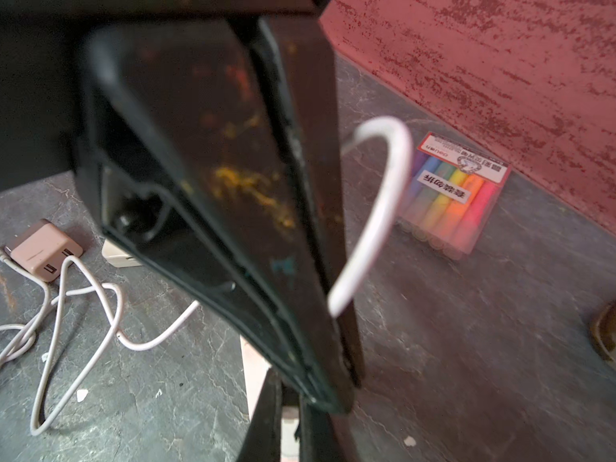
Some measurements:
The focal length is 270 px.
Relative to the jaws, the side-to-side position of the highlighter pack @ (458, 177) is 186 millimeters right.
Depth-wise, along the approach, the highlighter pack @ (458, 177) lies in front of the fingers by 220 millimeters.
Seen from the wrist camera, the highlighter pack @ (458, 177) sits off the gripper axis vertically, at 10 millimeters up.
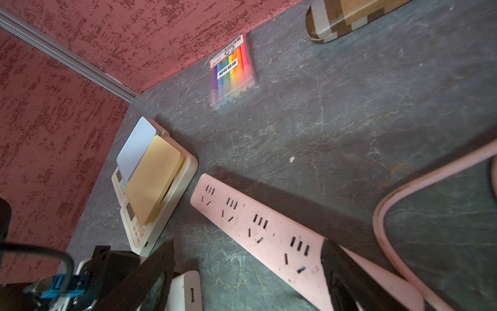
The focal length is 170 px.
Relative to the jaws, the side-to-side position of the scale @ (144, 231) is 170 millimeters left.
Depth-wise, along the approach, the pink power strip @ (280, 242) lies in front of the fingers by 43 millimeters.
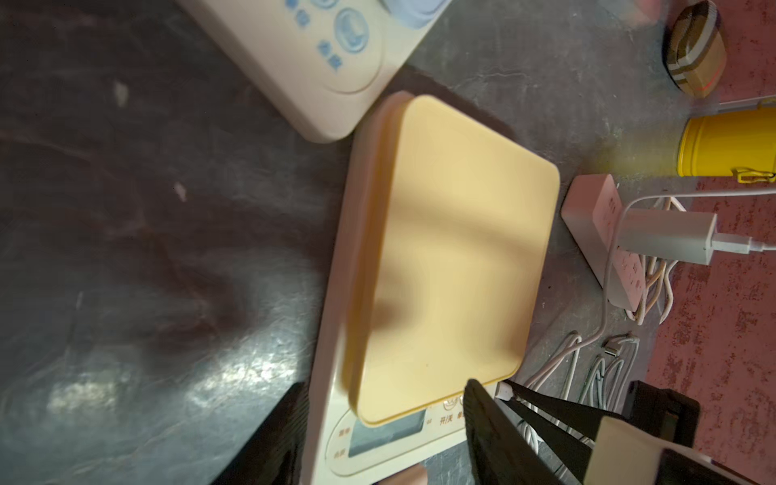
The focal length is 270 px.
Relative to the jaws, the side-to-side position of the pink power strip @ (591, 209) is 170 millimeters right.
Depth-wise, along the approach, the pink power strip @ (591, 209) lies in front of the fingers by 148 millimeters.
